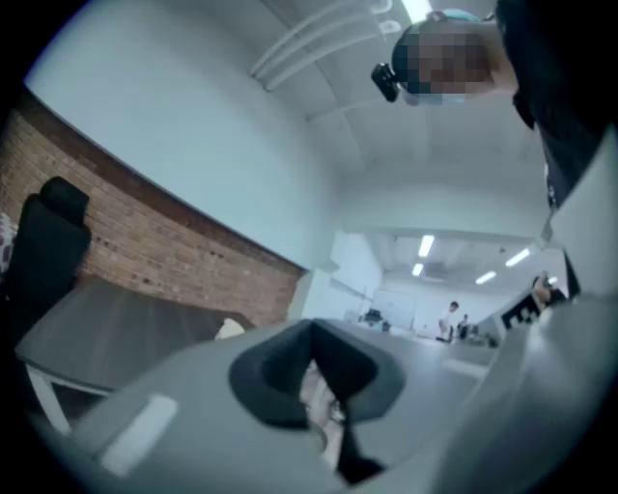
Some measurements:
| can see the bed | N |
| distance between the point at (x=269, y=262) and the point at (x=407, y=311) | 3.47 m |
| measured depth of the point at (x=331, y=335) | 0.08 m |
